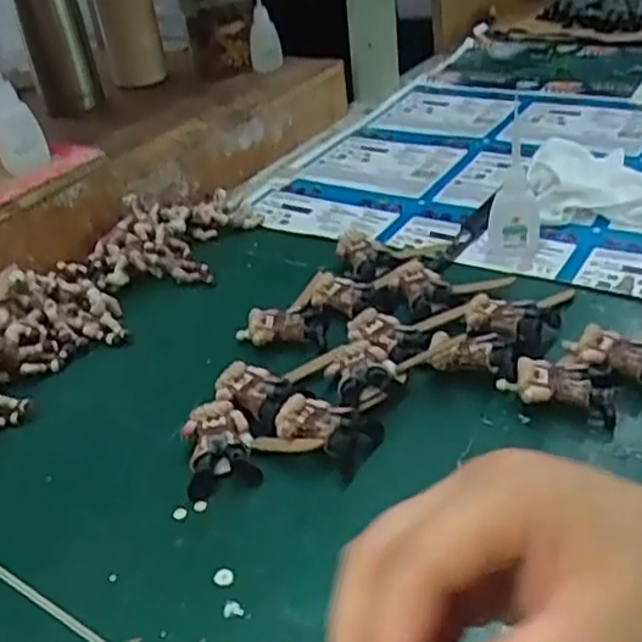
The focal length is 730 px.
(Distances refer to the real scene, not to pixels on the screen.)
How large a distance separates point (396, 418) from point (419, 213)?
0.25 meters

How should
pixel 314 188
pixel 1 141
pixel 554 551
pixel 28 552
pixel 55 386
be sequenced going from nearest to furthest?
1. pixel 554 551
2. pixel 28 552
3. pixel 55 386
4. pixel 1 141
5. pixel 314 188

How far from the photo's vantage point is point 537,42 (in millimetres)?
992

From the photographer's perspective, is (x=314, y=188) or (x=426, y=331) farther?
(x=314, y=188)

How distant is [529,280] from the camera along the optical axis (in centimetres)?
51.5

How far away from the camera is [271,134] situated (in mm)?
752

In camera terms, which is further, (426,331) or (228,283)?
(228,283)

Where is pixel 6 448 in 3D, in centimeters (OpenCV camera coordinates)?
(-18.5, 7.5, 42.7)

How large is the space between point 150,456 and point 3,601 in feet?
0.34

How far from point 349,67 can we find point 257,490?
612 mm

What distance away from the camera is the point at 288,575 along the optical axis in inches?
13.43

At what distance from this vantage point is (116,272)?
0.55 m

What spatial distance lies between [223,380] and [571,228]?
30.4cm

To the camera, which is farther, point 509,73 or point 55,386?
point 509,73

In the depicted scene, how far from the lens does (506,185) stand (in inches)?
21.32

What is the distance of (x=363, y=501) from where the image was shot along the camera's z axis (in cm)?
36.8

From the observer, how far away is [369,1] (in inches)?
31.72

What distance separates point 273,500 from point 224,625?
7.2cm

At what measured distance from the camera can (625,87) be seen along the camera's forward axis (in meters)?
0.81

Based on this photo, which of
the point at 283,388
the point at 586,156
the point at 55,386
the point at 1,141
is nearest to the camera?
the point at 283,388

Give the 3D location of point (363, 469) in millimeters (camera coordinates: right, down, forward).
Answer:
(22, 77, 384)

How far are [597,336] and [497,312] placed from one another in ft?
0.20

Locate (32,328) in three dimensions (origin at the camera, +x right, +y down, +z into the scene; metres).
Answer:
(-0.191, 0.005, 0.481)
